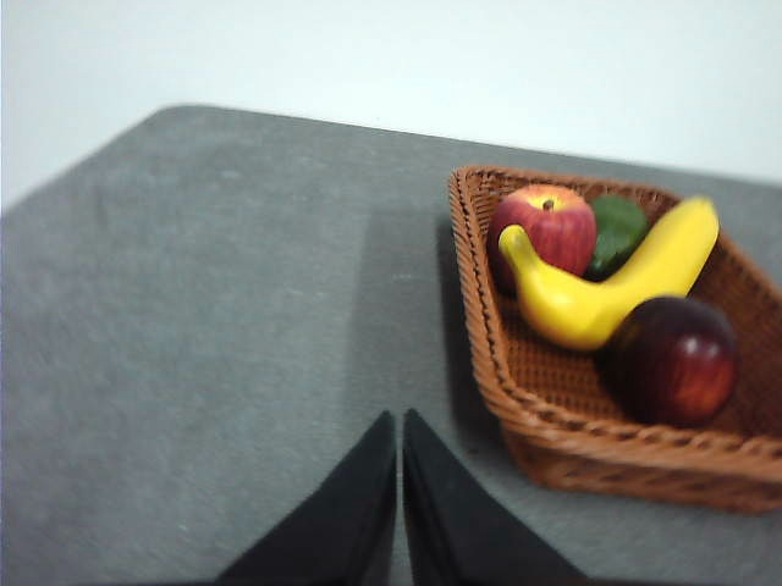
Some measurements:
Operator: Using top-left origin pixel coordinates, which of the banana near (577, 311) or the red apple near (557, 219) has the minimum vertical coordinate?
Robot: the red apple
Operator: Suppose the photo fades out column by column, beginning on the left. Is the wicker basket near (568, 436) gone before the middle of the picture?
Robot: no
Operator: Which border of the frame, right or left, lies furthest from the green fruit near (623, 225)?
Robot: left
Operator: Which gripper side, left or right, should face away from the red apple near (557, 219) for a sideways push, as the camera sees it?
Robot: left
